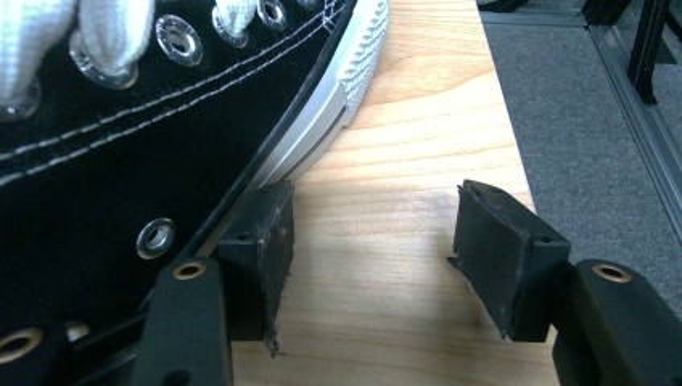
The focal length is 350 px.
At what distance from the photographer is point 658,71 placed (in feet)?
3.317

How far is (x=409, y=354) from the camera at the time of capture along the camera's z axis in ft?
0.306

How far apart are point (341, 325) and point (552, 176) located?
0.902 m

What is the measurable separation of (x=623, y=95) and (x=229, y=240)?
4.078ft

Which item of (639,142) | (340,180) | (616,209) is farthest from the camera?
(639,142)

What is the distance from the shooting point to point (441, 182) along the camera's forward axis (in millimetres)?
121

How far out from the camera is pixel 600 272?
62mm

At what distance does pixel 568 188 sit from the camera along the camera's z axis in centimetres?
81.9

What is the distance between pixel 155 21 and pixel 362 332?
8.6cm

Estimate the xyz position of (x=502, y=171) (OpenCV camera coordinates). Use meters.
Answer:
(0.058, -0.008, 0.123)

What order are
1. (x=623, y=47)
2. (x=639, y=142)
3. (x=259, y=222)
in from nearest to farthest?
(x=259, y=222), (x=639, y=142), (x=623, y=47)

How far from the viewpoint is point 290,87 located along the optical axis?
9.3 cm

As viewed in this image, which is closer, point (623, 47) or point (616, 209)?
point (616, 209)

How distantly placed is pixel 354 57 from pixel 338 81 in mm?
11

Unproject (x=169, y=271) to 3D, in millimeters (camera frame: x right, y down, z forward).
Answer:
(-30, 14, 62)

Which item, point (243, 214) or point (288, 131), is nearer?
point (243, 214)

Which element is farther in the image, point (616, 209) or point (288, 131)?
point (616, 209)

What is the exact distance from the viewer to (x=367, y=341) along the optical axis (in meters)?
0.095

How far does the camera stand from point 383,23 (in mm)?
126

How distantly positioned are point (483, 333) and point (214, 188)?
0.081 meters

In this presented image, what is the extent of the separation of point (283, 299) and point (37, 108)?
73 mm

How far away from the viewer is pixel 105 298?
0.195ft

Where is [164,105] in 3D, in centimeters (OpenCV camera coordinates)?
(-3.2, -1.6, 6.4)
